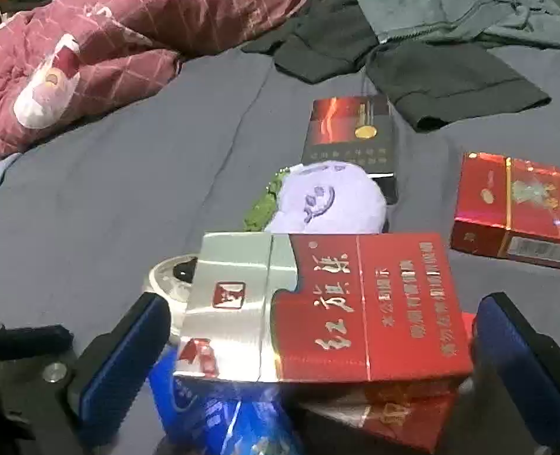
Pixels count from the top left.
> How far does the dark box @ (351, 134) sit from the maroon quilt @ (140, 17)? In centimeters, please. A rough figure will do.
Roughly 30 cm.
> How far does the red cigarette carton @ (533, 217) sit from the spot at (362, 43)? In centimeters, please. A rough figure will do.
Roughly 25 cm.
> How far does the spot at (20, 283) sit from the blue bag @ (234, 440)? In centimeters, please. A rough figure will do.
Roughly 22 cm.
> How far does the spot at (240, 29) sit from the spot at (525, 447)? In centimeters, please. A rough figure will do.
Roughly 50 cm.
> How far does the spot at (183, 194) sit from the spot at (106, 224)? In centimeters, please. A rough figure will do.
Roughly 6 cm.
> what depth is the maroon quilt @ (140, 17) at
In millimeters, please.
Roughly 339 mm.
